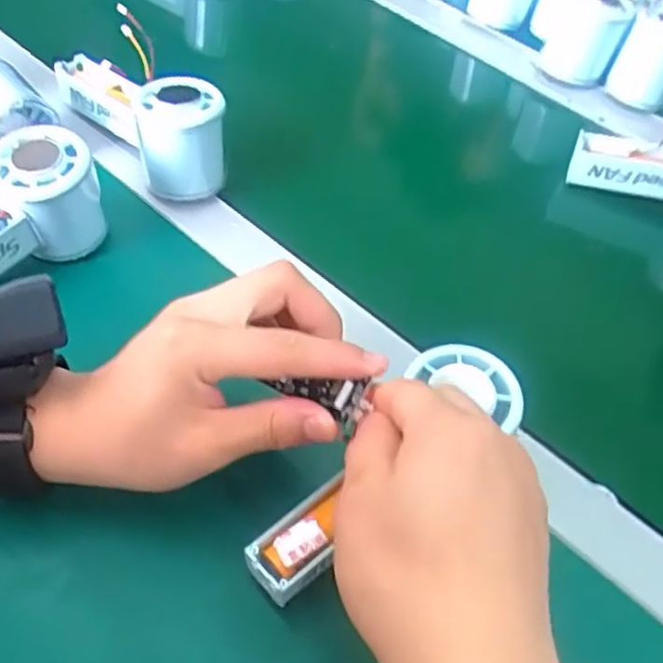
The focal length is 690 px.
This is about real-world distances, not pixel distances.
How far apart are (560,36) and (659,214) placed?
0.21 metres

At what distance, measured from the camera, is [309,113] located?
1.38 m

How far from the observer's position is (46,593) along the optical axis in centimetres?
29.7

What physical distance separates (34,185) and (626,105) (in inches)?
19.29

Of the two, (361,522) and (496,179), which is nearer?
(361,522)

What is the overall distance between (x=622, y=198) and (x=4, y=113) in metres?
0.45

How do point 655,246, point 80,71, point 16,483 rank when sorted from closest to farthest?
point 16,483 < point 80,71 < point 655,246

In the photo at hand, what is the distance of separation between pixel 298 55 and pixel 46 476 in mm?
1060

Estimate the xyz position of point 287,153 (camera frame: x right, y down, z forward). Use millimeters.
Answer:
(-98, -365, 1517)

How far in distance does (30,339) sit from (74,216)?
0.16 metres

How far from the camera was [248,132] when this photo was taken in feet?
4.91

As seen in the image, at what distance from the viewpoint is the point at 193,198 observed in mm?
479

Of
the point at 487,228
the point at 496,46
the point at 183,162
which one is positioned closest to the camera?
the point at 183,162

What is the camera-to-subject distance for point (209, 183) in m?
0.48

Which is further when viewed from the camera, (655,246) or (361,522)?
(655,246)

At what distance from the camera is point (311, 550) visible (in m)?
0.29

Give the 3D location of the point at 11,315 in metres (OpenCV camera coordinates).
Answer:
(-0.133, -0.006, 0.281)

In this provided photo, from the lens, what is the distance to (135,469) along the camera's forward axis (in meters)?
0.29

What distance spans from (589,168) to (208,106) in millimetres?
287

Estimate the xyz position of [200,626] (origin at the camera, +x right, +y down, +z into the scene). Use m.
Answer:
(-0.061, 0.137, 0.298)

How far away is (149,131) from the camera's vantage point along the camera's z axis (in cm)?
45.3

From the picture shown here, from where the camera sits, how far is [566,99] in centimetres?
65.4

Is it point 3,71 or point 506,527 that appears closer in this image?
point 506,527
